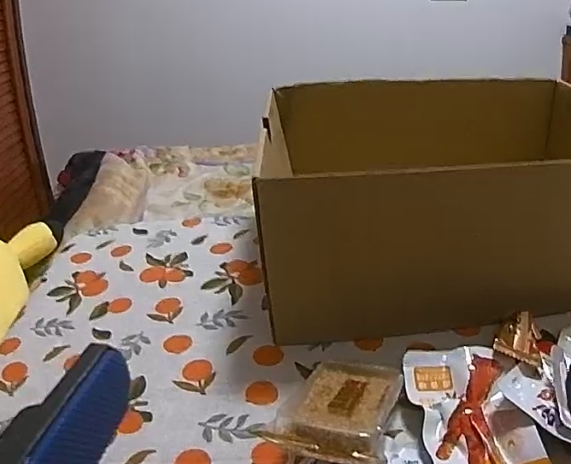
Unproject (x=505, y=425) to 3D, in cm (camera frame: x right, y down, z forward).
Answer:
(10.9, 10.1, 23.9)

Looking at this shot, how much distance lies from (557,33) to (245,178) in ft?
5.651

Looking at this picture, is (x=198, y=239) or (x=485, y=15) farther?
(x=485, y=15)

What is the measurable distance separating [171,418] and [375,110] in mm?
349

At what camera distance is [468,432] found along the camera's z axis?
0.810 feet

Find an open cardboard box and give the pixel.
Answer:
[466,220]

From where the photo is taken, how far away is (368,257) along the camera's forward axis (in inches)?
12.47

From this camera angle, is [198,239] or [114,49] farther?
[114,49]

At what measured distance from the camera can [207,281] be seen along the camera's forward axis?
0.434m

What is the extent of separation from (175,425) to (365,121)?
1.129ft

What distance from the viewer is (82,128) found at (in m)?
2.208

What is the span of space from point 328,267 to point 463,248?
0.085m

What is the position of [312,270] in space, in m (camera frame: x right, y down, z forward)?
(0.016, 0.024, 0.322)

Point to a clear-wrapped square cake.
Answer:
(346, 396)

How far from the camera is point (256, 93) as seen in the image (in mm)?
2190

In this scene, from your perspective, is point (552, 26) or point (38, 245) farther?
point (552, 26)

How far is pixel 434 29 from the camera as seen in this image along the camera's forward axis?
2085 mm

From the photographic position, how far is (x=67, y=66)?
2075 mm

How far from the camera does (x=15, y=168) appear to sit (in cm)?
116.6
